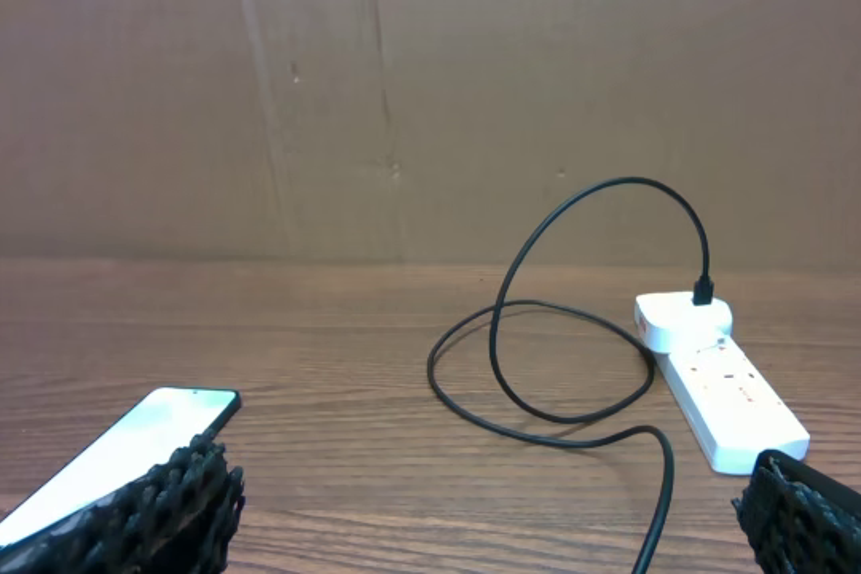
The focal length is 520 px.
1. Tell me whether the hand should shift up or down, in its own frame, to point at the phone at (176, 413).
down
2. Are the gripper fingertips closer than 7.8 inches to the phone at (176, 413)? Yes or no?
no
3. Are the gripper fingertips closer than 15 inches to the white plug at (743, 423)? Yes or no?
yes
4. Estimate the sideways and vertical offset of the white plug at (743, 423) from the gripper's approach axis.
6.2 inches to the right and 5.9 inches down
